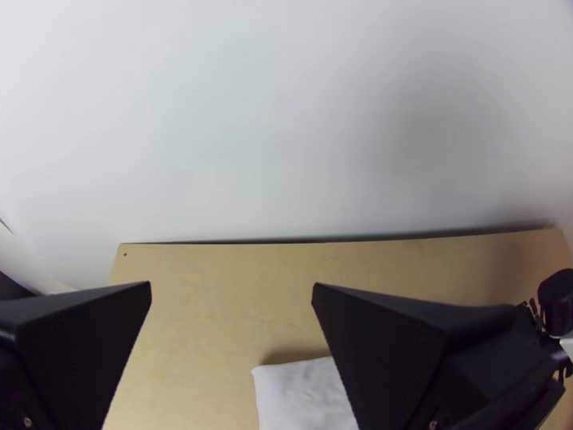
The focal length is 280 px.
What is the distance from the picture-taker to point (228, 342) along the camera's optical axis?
391 mm

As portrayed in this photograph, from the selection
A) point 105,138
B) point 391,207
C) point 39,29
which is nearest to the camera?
point 39,29

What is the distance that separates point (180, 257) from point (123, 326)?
17.37 inches

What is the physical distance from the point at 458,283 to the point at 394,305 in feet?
1.642

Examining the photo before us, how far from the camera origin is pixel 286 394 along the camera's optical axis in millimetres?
342

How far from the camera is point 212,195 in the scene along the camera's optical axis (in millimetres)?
420

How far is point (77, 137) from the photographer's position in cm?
29.3

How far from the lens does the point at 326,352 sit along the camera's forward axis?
1.262 ft

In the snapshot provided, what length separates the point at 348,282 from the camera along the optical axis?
1.498 ft

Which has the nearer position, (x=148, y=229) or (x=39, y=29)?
(x=39, y=29)

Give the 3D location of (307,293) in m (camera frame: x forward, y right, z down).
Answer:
(0.445, 0.038, 0.129)

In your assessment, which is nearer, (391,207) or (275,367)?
(275,367)

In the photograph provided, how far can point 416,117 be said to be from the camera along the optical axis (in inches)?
12.76

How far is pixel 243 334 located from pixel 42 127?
44.7 centimetres

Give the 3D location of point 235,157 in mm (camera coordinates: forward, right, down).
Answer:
(363, -67, -78)

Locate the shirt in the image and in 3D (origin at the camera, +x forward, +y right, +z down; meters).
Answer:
(305, 396), at (0.340, 0.040, 0.263)

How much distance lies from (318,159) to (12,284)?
148.7cm

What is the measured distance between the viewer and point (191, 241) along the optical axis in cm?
51.5
